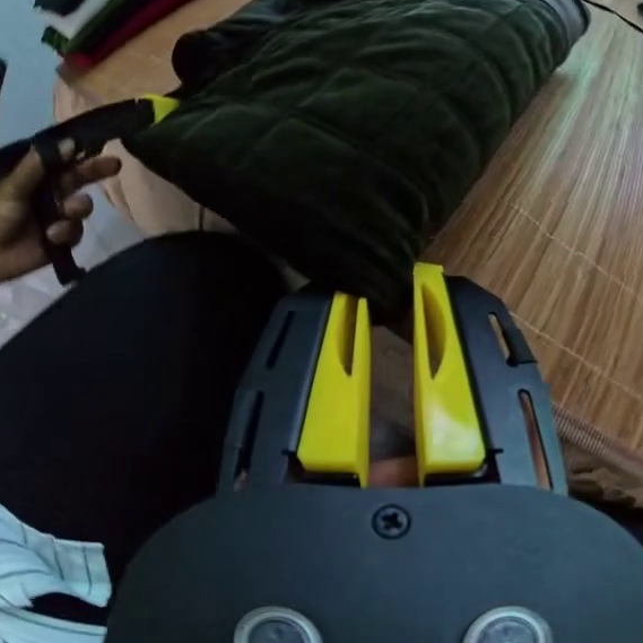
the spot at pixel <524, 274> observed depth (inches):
7.7
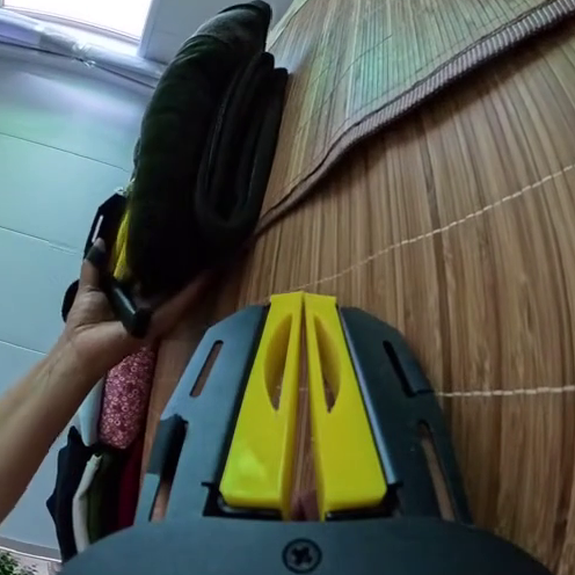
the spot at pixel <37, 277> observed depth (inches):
64.7
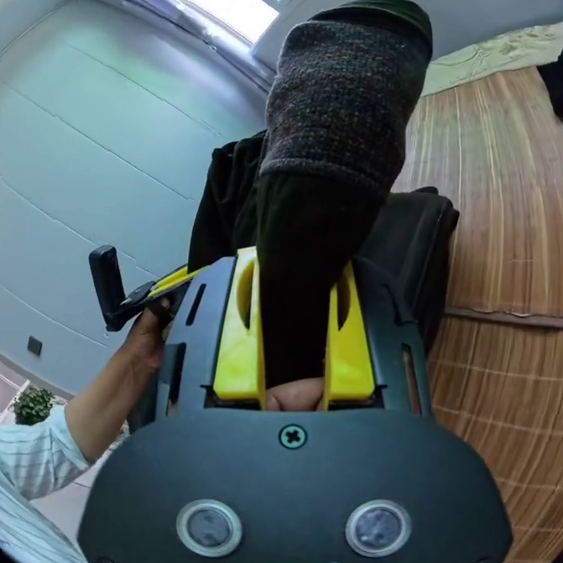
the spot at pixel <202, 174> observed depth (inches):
71.1
